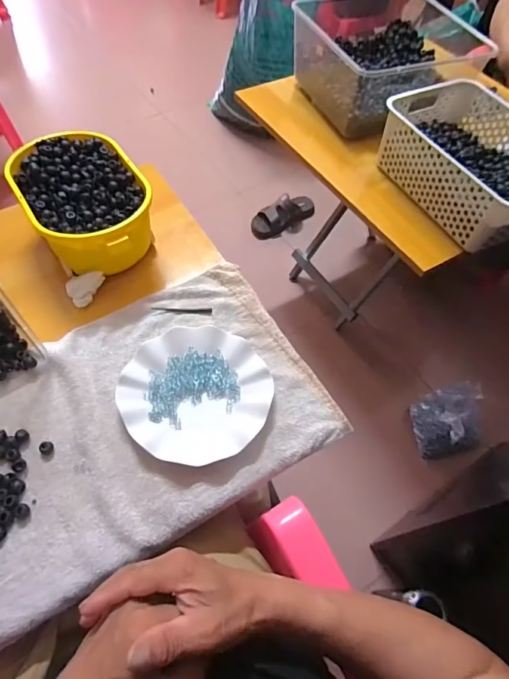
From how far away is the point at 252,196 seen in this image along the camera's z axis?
1528mm

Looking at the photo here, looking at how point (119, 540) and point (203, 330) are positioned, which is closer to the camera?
point (119, 540)

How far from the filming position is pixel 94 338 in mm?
540

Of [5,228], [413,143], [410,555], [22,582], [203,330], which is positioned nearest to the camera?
[22,582]

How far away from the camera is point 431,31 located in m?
1.59

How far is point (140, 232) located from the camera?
571 mm

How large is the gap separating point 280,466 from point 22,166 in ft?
1.82

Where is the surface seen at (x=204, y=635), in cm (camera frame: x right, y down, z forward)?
(-3.7, 21.6, 28.4)

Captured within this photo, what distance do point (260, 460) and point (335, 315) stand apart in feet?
2.67

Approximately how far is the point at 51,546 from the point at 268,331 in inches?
14.52

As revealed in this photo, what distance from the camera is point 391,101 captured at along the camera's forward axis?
0.72 m

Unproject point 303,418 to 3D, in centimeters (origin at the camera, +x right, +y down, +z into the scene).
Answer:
(6.1, 10.1, 51.2)

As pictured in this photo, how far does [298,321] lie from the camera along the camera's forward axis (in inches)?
47.95

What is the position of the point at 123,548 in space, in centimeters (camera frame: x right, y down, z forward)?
(-14.0, 22.2, 41.3)

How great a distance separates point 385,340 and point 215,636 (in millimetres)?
1043

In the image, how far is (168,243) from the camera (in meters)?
0.65

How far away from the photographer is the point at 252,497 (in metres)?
0.78

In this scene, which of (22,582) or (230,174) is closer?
(22,582)

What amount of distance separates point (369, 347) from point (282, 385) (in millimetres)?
756

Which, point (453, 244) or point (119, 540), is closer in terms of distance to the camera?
point (119, 540)

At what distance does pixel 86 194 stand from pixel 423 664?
0.66m

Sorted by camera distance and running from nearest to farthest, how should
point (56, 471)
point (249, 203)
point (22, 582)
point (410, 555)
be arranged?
point (22, 582)
point (56, 471)
point (410, 555)
point (249, 203)

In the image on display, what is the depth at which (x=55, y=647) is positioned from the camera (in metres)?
0.40
